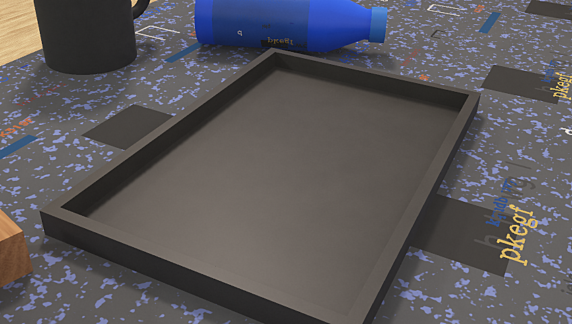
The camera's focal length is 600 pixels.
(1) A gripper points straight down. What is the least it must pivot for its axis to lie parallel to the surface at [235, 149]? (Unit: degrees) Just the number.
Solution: 90
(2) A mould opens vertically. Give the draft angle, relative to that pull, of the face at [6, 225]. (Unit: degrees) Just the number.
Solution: 90
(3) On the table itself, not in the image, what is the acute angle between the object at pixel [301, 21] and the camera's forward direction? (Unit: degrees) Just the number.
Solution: 85
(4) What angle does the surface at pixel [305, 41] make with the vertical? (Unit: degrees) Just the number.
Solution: 23
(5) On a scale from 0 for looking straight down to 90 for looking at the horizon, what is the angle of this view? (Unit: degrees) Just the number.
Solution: 58
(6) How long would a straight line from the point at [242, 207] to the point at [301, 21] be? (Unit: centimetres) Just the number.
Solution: 22
